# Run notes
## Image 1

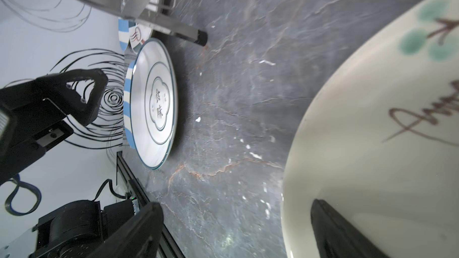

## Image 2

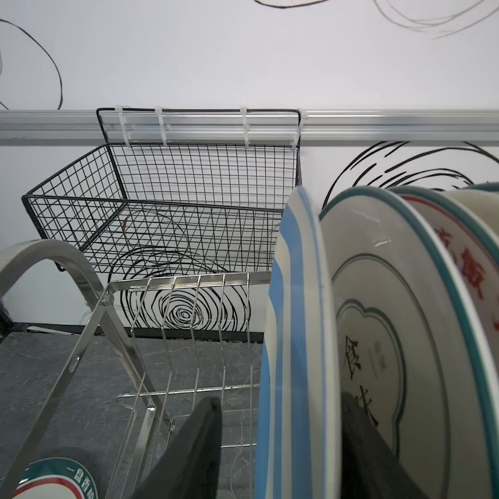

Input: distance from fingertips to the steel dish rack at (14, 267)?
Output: 184 mm.
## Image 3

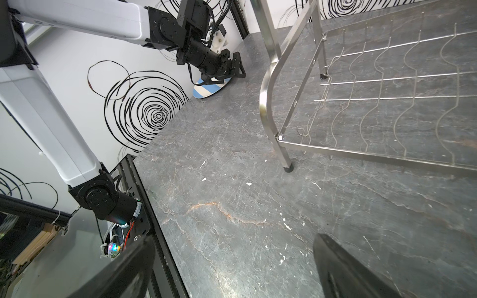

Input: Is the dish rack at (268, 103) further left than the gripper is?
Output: No.
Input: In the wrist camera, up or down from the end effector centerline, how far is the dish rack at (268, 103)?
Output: Up 39 mm.
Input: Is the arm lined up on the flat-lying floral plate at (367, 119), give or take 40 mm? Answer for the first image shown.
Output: No.
